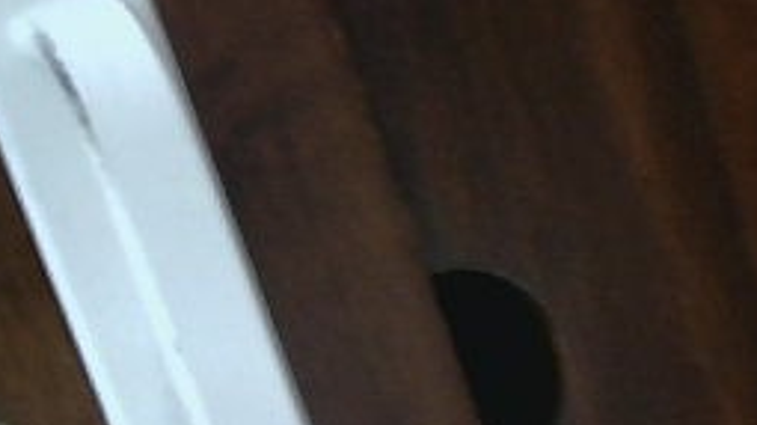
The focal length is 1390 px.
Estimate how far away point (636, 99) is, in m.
0.252
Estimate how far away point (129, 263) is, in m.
0.208
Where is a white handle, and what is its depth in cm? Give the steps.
Location: (51, 16)
Endpoints: (90, 369), (262, 303)
Size in the image = sqrt((262 - 90)^2 + (369 - 303)^2) = 184 px
Real size: about 2.8 cm
Depth = focal length * real size / size in the image = 1390 * 2.8 / 184 = 21.2 cm
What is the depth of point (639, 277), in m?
0.253
